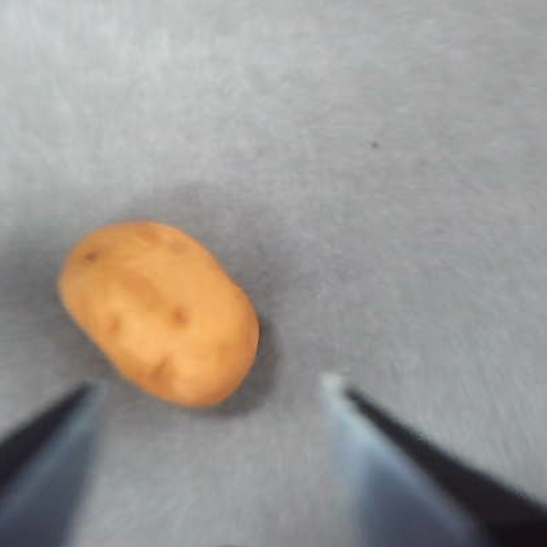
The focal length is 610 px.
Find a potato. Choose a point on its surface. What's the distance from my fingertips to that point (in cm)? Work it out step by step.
Where the fingertips would meet: at (222, 394), depth ≈ 13.4 cm
Potato: at (161, 312), depth ≈ 22.7 cm
Forward = object depth - fingertip depth = 22.7 - 13.4 = 9.3 cm
Right of the fingertips ≈ -2.3 cm
Down from the fingertips ≈ -1.3 cm
Total distance = sqrt(forward^2 + right^2 + down^2) = sqrt(9.3^2 + (-2.3)^2 + (-1.3)^2) = 9.7 cm
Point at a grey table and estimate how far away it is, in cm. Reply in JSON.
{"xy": [428, 158], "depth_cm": 31.9}
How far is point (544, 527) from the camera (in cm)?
6.4
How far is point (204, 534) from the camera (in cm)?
24.8
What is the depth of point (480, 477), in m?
0.092
